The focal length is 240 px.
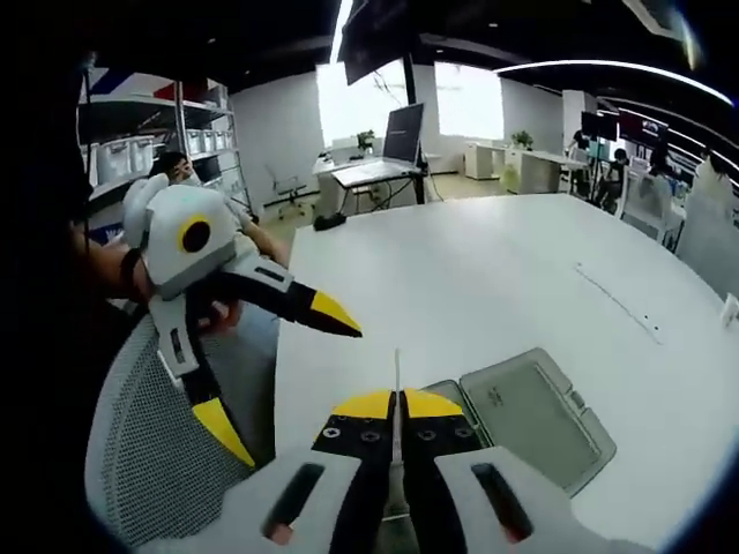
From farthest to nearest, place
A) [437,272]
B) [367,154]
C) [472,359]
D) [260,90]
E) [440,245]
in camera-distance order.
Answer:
[260,90]
[367,154]
[440,245]
[437,272]
[472,359]

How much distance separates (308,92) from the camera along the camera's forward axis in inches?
127.99

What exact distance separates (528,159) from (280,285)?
4.185 metres

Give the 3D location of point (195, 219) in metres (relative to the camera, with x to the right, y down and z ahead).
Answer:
(-0.118, -0.037, 0.111)

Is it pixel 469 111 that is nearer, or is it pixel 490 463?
pixel 490 463

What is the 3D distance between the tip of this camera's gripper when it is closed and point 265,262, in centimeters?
14.8

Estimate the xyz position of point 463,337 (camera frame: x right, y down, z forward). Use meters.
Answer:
(0.099, 0.077, 0.306)

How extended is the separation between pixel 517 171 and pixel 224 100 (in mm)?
4631

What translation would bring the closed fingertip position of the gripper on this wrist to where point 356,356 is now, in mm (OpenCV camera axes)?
(-53, 43, 172)

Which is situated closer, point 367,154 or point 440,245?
point 440,245

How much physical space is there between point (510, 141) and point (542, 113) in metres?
1.352

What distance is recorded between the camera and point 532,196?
2.761ft

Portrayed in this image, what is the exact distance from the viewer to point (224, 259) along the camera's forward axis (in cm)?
15.6

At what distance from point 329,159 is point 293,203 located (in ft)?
4.935

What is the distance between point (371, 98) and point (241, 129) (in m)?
2.485

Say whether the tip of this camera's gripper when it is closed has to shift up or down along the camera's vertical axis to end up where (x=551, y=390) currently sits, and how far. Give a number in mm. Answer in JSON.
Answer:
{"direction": "down", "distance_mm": 62}

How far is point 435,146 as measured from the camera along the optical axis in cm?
424.6

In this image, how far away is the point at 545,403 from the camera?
18.6 cm

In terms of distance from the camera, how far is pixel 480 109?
3910 millimetres

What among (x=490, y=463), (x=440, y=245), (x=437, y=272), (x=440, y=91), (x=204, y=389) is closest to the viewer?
(x=490, y=463)

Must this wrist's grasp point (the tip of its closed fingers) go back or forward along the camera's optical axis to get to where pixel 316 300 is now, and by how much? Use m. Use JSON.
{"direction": "forward", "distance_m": 0.058}

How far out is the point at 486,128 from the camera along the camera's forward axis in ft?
13.553

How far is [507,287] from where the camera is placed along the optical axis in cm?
38.3

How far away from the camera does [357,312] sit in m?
0.370

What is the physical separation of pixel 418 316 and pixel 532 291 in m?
0.207

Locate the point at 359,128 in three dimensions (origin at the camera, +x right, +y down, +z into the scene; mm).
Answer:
(-530, -2734, 3778)

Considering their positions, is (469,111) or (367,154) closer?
(367,154)
